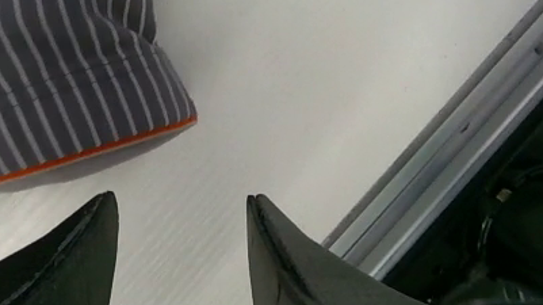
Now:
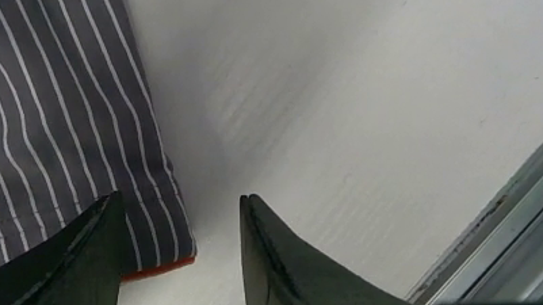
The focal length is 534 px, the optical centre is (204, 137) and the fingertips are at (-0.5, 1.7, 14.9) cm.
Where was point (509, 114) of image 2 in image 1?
[423, 83]
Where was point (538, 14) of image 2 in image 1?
[451, 7]
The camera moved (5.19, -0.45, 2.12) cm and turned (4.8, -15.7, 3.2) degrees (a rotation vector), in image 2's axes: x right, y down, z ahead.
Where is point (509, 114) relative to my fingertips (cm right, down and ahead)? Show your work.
In image 1: (423, 83)
Lens distortion: small
With the camera's turn undone = (423, 83) rotated by (-4.8, 15.7, -3.2) degrees = (616, 104)
Parallax in x = 616 - 509 = 107 px
Pixels from centre = 616 - 204 = 412 px
Depth = (focal length * move right - pixels from centre * move ahead) / parallax = (534 * 5.19 - 412 * 2.12) / 107 = (2771.46 - 873.44) / 107 = 1898.02 / 107 = 17.7 cm
Right of the camera = (x - centre x) * depth / focal length = (509 - 204) * 17.7 / 534 = 10.1 cm
Down from the camera = (y - centre y) * depth / focal length = (114 - 137) * 17.7 / 534 = -0.8 cm
Offset = (right, down, depth) - fingertips = (10.1, -0.8, 17.7) - (-0.5, 1.7, 14.9) = (10.6, -2.5, 2.8) cm
Between the fingers? no
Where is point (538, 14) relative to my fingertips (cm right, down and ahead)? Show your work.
In image 1: (451, 7)
Lens distortion: small
With the camera's turn undone = (451, 7) rotated by (-4.8, 15.7, -3.2) degrees = (644, 14)
Parallax in x = 644 - 538 = 106 px
Pixels from centre = 644 - 204 = 440 px
Depth = (focal length * move right - pixels from centre * move ahead) / parallax = (534 * 5.19 - 440 * 2.12) / 106 = (2771.46 - 932.8) / 106 = 1838.66 / 106 = 17.3 cm
Right of the camera = (x - centre x) * depth / focal length = (538 - 204) * 17.3 / 534 = 10.8 cm
Down from the camera = (y - centre y) * depth / focal length = (14 - 137) * 17.3 / 534 = -4.0 cm
Offset = (right, down, depth) - fingertips = (10.8, -4.0, 17.3) - (-0.5, 1.7, 14.9) = (11.3, -5.7, 2.4) cm
Between the fingers? no
